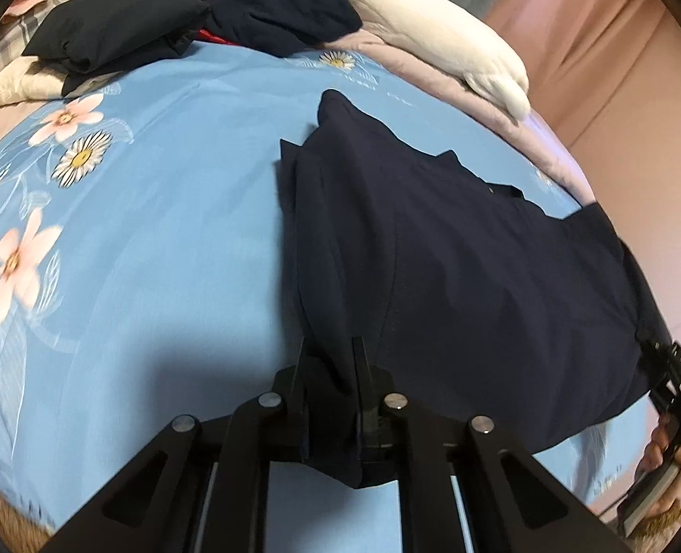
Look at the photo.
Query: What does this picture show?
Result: A gripper is holding a dark garment over a bed with a floral sheet, with more folded clothes and a pale plush-looking item at the far side.
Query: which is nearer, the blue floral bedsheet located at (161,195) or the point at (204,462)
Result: The point at (204,462).
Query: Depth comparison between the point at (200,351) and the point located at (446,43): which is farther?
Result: The point located at (446,43).
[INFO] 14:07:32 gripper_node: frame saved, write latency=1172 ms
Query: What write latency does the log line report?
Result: 1172 ms
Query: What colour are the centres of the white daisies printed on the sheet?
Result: The daisies have yellow centres.
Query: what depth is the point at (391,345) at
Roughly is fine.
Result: Approx. 151mm.
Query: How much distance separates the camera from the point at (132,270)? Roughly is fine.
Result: Approx. 136mm.
